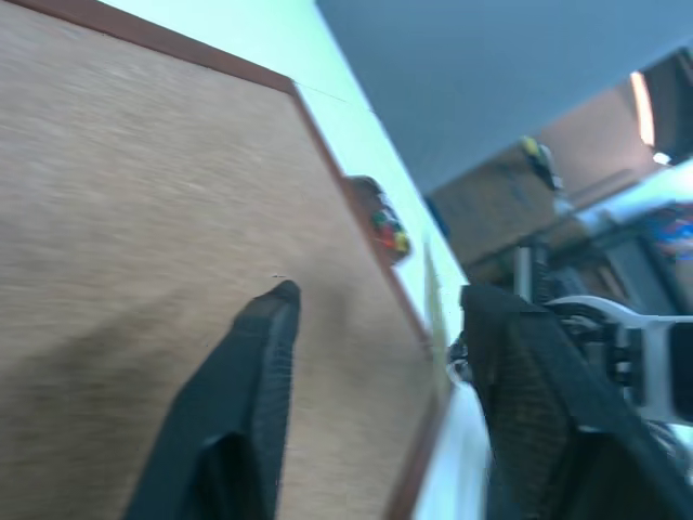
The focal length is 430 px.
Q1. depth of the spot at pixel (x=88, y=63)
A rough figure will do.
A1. 17 centimeters

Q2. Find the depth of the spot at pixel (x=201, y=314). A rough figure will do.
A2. 17 centimeters

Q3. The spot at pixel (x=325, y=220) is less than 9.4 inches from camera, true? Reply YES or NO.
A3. NO

